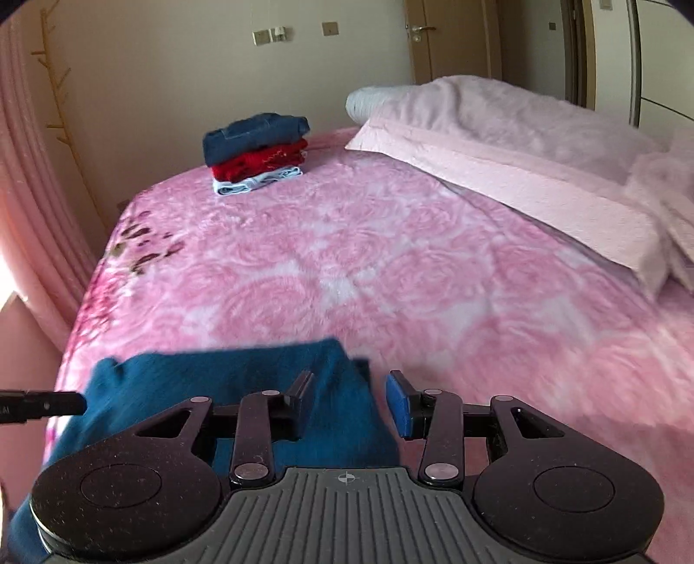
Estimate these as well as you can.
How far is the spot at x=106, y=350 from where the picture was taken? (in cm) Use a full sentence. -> The spot at x=106, y=350 lies at roughly 36.0cm from the camera.
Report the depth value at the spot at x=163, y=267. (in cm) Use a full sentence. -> The estimated depth of the spot at x=163, y=267 from the camera is 49.7cm.
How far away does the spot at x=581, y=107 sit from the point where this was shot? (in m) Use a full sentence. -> In this image, the depth of the spot at x=581, y=107 is roughly 0.450m.
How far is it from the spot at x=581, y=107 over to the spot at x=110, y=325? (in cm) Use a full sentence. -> The distance separating the spot at x=581, y=107 and the spot at x=110, y=325 is roughly 95.3cm.
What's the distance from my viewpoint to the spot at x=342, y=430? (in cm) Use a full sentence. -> The spot at x=342, y=430 has a depth from the camera of 20.8cm.
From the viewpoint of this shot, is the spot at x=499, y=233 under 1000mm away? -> yep
